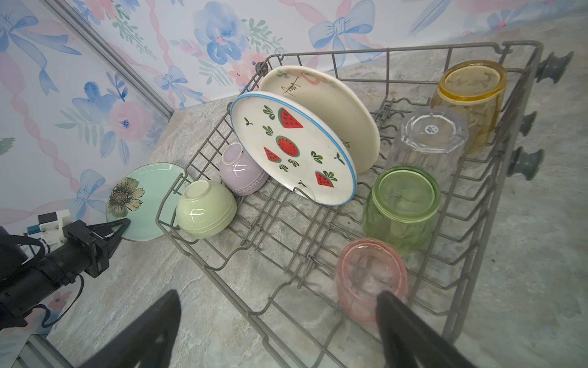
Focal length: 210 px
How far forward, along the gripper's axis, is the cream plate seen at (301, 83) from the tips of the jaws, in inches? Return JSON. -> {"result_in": 8.8}
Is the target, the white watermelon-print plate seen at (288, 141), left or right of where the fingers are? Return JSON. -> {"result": "right"}
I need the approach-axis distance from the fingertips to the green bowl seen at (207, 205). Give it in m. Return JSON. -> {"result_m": 0.249}
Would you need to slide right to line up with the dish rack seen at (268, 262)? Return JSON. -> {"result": false}
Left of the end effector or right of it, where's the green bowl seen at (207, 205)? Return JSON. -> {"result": "left"}
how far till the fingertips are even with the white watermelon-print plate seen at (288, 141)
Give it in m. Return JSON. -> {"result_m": 0.219}
